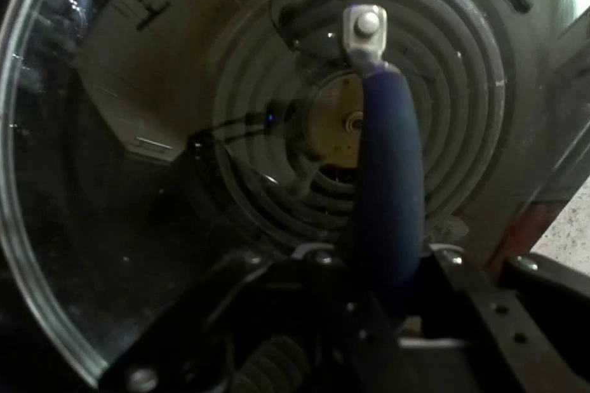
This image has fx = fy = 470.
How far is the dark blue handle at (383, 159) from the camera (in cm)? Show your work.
Physical span ≈ 1.6 cm
Edge pixels: (357, 161), (421, 158)
Span in the image = sqrt((421 - 357)^2 + (161 - 158)^2) = 64 px
Distance = focal length * physical span / span in the image = 470 * 1.6 / 64 = 11.8 cm
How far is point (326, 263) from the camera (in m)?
0.12
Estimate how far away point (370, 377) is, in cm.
7.6
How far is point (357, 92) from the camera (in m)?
0.28
